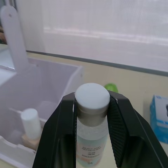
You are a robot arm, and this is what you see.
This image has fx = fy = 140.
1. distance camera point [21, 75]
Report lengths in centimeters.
28 cm
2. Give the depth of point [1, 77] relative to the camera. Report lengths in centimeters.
28 cm
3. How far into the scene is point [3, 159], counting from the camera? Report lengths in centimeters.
25 cm
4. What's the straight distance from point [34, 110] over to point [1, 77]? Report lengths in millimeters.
135 mm
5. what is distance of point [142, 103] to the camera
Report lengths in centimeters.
42 cm
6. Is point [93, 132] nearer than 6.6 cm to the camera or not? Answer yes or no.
no
